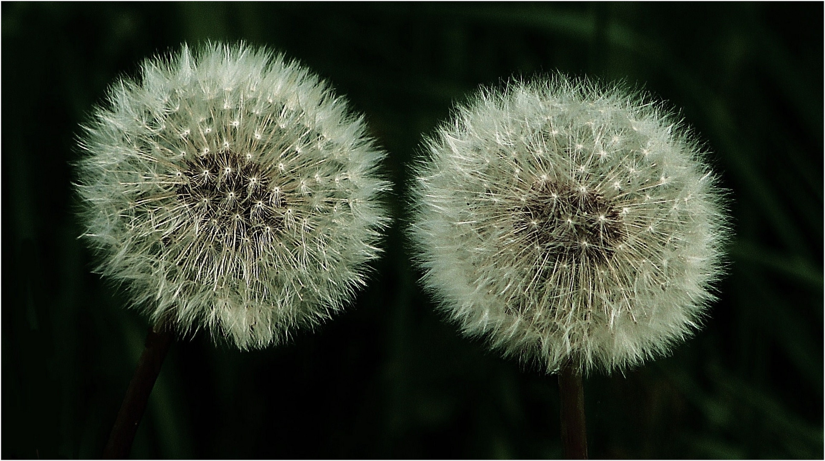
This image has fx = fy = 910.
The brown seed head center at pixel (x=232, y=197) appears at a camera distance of 122 millimeters.
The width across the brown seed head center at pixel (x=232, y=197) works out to 16 millimeters.
